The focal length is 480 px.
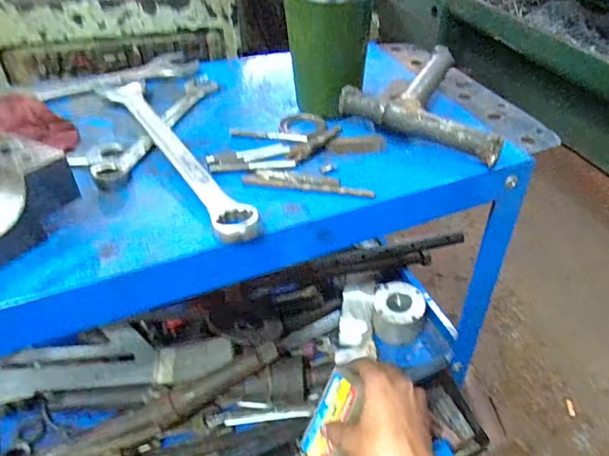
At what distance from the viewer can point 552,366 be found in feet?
3.401

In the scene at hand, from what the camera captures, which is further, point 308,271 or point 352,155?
point 308,271

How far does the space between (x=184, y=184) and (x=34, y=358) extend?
0.426m

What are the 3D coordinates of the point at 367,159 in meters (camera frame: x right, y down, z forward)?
(0.062, -0.065, 0.447)

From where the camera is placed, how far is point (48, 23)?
0.587 m

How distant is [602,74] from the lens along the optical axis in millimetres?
1328

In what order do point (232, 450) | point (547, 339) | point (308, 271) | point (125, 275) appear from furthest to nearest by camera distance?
point (547, 339), point (308, 271), point (232, 450), point (125, 275)

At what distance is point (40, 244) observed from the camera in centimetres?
37.2

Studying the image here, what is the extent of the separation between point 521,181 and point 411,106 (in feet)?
0.433

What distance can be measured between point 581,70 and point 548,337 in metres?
0.892

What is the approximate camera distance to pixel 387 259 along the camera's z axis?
2.510 feet

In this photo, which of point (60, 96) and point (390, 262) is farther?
point (390, 262)

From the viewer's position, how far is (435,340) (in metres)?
0.682

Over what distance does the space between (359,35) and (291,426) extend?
0.461 metres

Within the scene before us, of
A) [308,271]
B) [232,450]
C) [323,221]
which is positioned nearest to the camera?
[323,221]

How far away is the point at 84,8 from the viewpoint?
0.587 metres

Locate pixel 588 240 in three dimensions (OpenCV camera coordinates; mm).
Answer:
(884, 40, 1379)

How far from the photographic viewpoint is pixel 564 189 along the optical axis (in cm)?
146.5

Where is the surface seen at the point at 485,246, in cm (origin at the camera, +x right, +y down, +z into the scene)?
(20.3, 2.1, 51.2)

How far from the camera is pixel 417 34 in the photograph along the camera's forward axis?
6.999 ft

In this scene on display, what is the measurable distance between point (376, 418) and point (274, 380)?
0.183 m

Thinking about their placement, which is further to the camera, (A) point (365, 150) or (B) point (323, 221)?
(A) point (365, 150)
